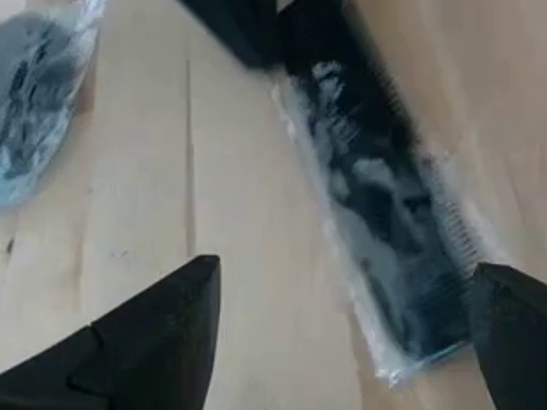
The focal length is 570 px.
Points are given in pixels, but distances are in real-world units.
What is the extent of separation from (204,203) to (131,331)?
0.354 ft

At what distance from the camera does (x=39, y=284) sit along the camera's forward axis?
0.20 m

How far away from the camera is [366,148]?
16.3cm

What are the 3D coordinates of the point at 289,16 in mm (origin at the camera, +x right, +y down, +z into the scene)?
(6, -66, 197)

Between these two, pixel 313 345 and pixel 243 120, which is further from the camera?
pixel 243 120

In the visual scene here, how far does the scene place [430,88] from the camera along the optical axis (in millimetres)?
164

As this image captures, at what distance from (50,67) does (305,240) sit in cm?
14.2

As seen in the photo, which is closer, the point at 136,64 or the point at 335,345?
the point at 335,345

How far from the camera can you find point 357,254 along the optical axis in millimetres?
153

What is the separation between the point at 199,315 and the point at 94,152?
13.8 centimetres

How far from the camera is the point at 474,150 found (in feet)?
0.49

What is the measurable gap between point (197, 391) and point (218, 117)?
11.8 centimetres

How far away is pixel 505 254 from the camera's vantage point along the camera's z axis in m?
0.14

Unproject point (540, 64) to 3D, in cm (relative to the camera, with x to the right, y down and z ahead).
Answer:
(7.3, -3.9, 15.3)

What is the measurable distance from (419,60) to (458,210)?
50 mm

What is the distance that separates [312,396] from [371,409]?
15 mm

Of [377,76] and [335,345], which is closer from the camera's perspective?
[335,345]

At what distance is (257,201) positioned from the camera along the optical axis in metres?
0.17

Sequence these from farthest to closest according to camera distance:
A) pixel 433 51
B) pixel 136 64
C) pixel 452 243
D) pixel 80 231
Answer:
pixel 136 64 → pixel 80 231 → pixel 433 51 → pixel 452 243

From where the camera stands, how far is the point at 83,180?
0.21 meters

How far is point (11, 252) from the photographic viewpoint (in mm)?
208

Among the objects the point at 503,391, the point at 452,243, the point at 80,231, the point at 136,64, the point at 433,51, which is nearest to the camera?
the point at 503,391

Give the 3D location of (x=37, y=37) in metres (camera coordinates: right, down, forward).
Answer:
(-0.103, -0.073, 0.250)
